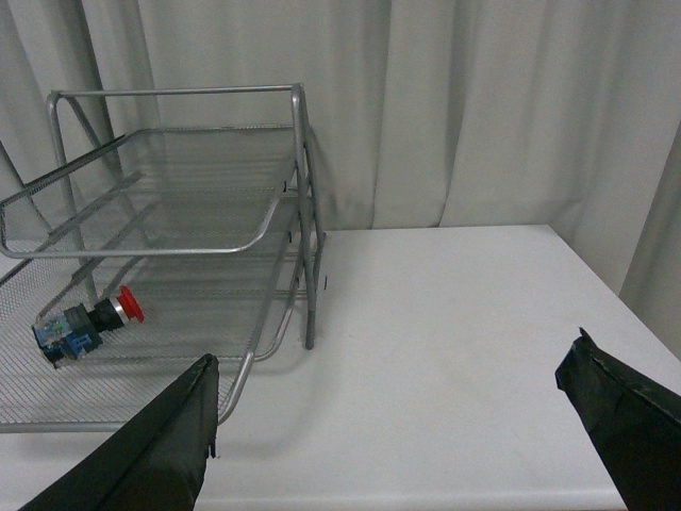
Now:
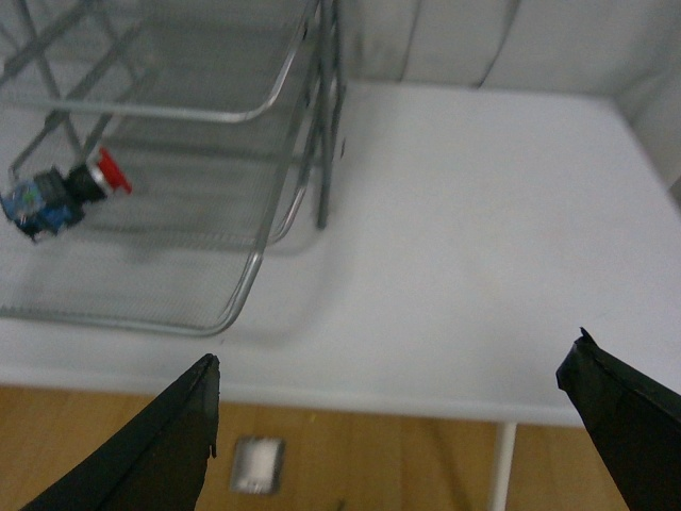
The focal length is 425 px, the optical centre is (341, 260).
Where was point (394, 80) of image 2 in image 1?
[365, 228]
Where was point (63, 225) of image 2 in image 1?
[82, 351]
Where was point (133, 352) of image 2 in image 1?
hidden
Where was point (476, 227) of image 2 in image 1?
[448, 335]
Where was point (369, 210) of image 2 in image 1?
[352, 329]
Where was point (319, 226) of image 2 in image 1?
[307, 347]
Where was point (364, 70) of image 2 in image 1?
[339, 223]
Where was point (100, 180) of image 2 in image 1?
[119, 310]
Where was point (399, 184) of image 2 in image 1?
[376, 306]
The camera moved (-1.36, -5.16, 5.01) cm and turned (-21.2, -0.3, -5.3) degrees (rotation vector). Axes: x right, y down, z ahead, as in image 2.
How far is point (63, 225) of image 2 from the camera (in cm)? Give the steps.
In image 1: (82, 351)
Lens distortion: small
Without the rotation = (82, 351) rotated by (21.2, 0.3, 5.3) degrees = (85, 168)
Disparity in y = 168 - 225 = -57 px
Pixels from centre = 168 - 260 = -92 px
Depth = (focal length · move down - pixels from centre · move ahead) / disparity = (425 · (-5.16) - (-92) · 5.01) / (-57) = (-2193 - (-460.92)) / (-57) = -1732.08 / (-57) = 30.4 cm
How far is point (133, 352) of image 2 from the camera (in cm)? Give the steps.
In image 1: hidden, so can't triangulate
Depth ≈ 34.7 cm
